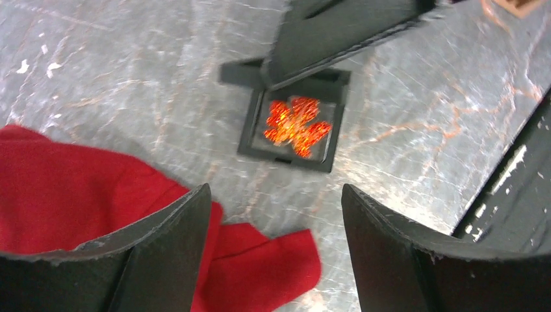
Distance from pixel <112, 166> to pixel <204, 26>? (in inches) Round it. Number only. 5
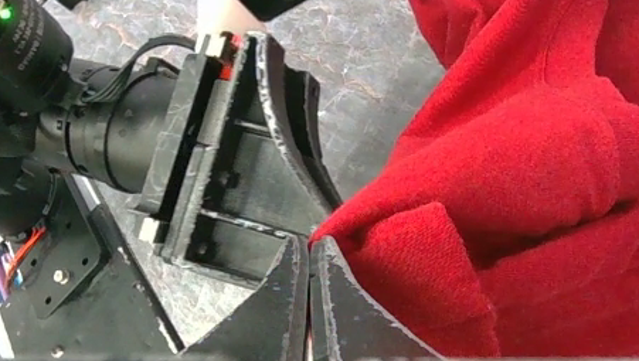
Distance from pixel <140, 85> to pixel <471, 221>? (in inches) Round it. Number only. 6
